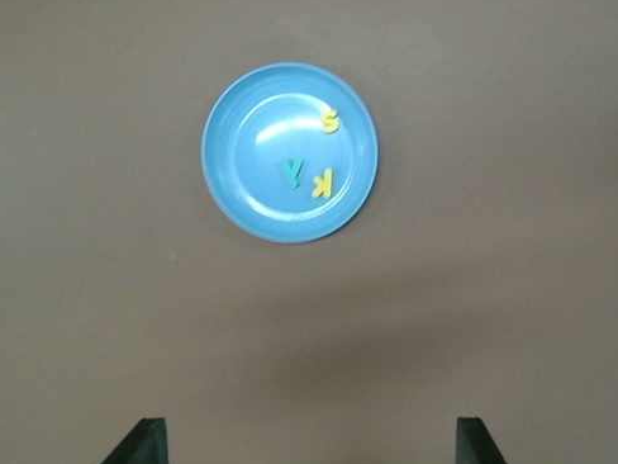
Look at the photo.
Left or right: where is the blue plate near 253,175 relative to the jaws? left
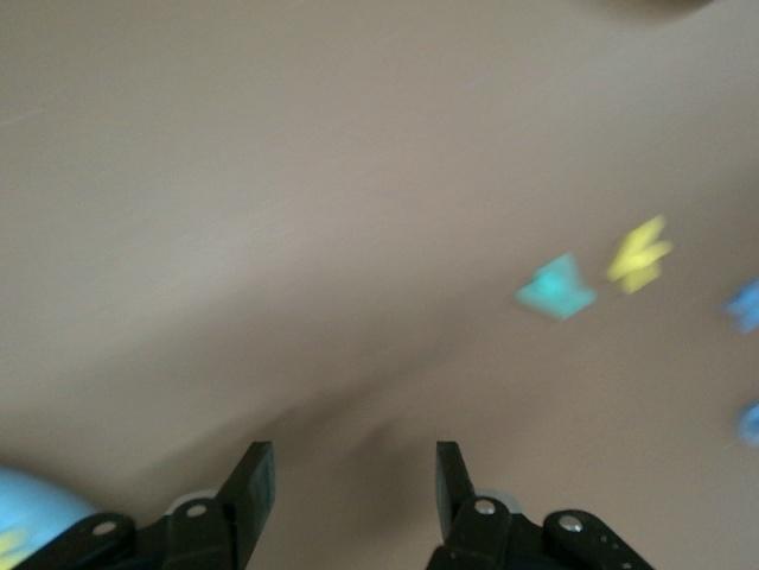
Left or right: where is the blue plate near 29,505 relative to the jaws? left
